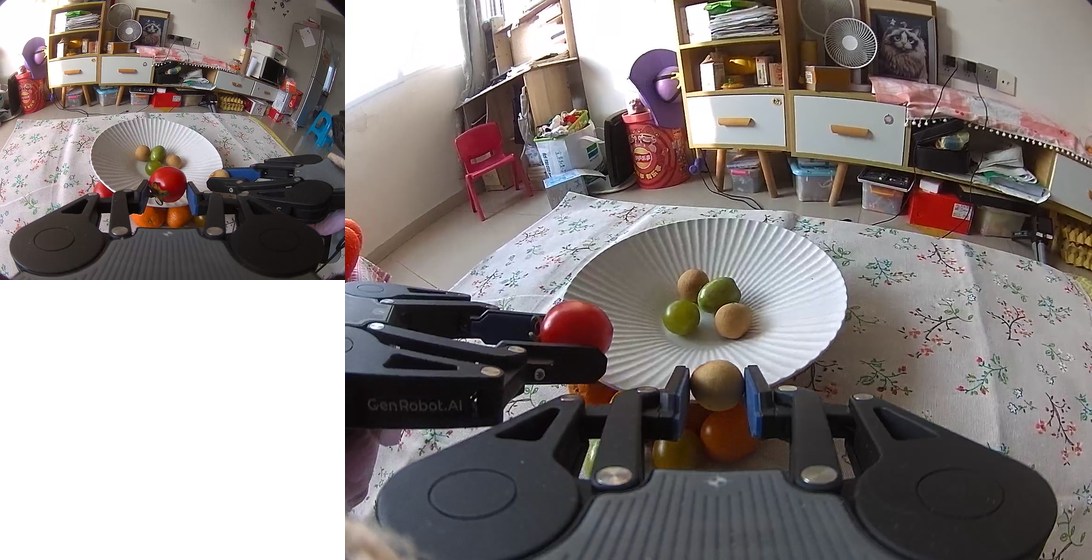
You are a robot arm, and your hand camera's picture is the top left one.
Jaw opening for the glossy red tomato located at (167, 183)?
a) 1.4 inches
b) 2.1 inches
a) 1.4 inches

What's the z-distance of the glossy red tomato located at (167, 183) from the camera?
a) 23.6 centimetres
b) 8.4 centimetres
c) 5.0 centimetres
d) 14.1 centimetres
d) 14.1 centimetres

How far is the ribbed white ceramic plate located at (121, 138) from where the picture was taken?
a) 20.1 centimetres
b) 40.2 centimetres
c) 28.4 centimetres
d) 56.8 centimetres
c) 28.4 centimetres

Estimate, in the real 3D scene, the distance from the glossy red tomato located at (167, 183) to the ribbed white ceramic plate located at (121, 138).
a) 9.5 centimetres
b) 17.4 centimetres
b) 17.4 centimetres

